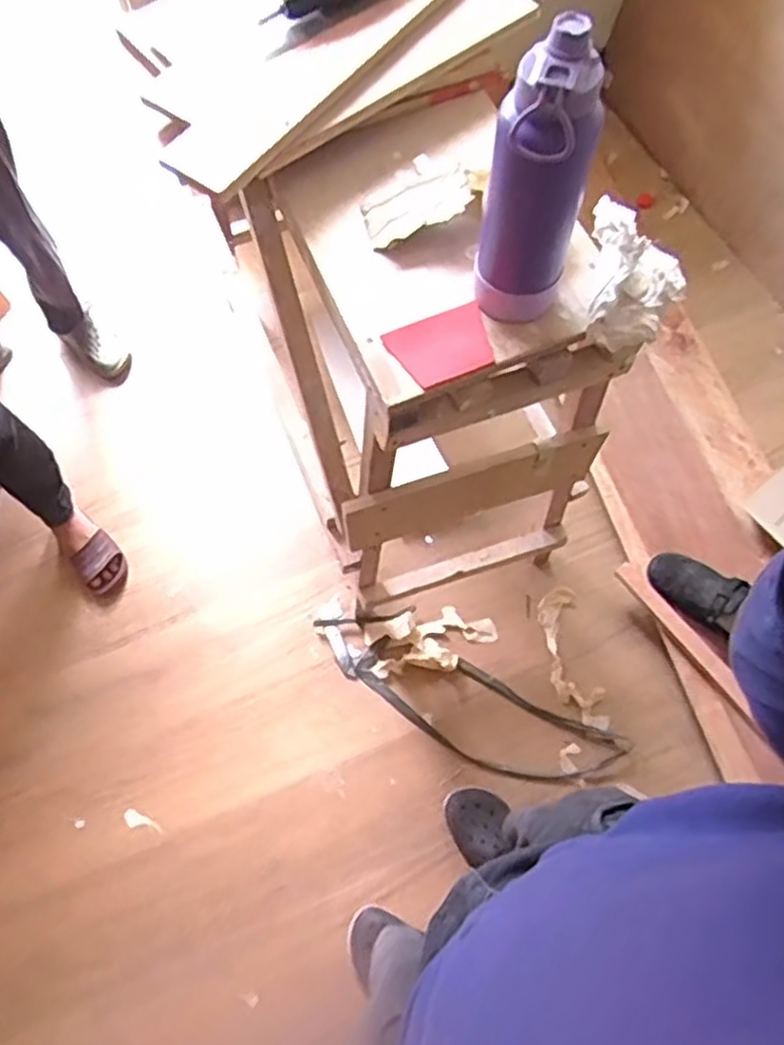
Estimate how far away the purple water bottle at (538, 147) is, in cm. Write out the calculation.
Opposite edges: (571, 10), (502, 322)
Real span ≈ 30.9 cm
Span in pixels = √((571 − 502)² + (322 − 10)²) = 320 px
Focal length ≈ 750 px
Distance = focal length × real span / span in pixels = 750 × 30.9 / 320 = 72.4 cm
